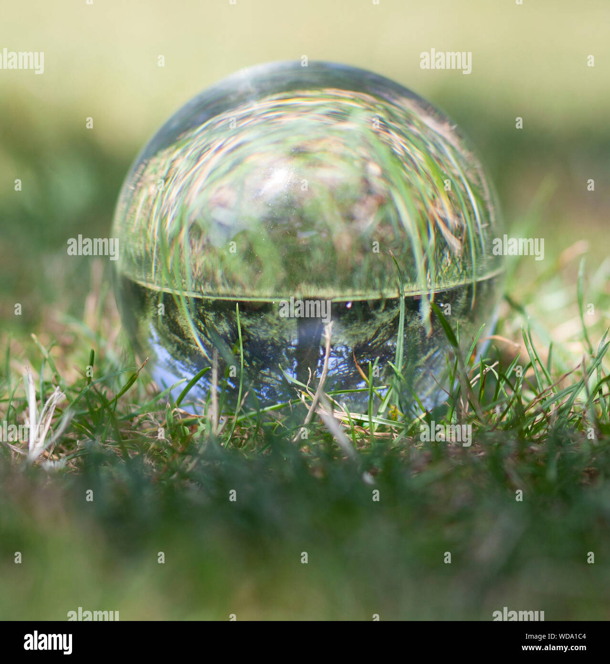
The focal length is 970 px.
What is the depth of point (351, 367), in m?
0.201
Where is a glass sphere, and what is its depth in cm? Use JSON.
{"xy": [307, 240], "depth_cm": 19.5}
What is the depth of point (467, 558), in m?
0.166
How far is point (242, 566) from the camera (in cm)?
16.7
